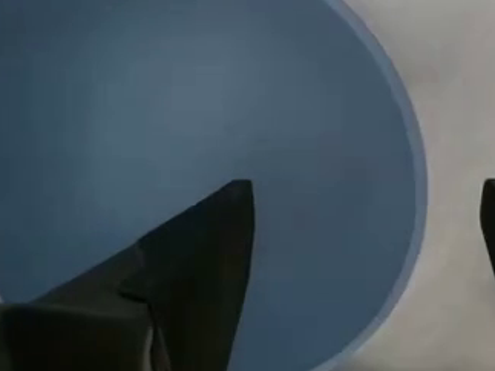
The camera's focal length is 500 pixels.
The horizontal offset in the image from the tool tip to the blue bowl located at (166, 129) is 70 millimeters left.
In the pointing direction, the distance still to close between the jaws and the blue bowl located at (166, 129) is 82 millimeters.
